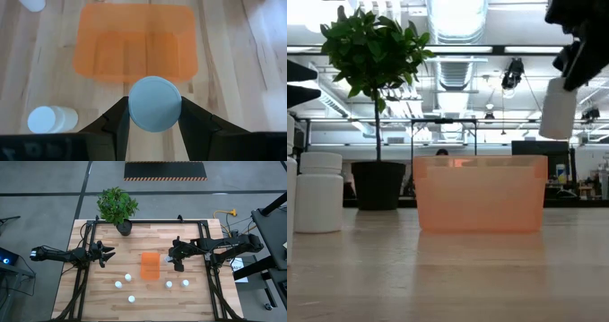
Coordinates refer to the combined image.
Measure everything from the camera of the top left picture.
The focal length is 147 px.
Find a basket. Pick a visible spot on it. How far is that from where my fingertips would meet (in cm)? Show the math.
Where the fingertips would meet: pixel (157, 105), depth: about 10.9 cm
Basket: pixel (134, 44), depth: about 29.6 cm
Forward = object depth - fingertip depth = 29.6 - 10.9 = 18.7 cm
Right of the fingertips: about -2.8 cm
Down from the fingertips: about -9.1 cm
Total distance = sqrt(forward^2 + right^2 + down^2) = sqrt(18.7^2 + (-2.8)^2 + (-9.1)^2) = 21.0 cm
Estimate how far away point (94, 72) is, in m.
0.280
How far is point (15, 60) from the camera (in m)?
0.280
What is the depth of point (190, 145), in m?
0.079
